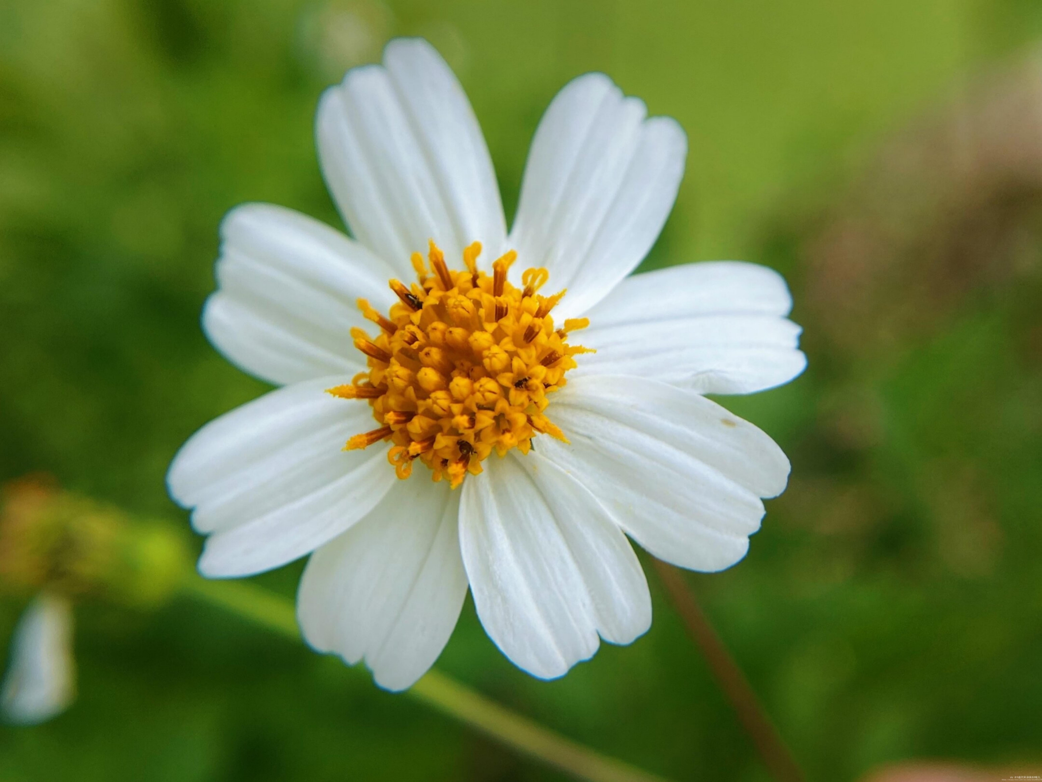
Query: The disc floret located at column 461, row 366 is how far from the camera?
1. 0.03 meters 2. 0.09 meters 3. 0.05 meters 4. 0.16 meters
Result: 3
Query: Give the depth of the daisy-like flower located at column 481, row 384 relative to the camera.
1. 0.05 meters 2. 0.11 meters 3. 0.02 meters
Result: 1
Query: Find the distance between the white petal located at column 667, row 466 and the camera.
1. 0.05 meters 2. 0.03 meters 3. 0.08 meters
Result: 1
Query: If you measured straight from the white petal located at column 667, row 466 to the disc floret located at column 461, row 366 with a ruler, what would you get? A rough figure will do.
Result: 0.01 meters
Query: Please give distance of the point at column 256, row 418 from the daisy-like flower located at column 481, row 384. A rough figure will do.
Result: 0.01 meters
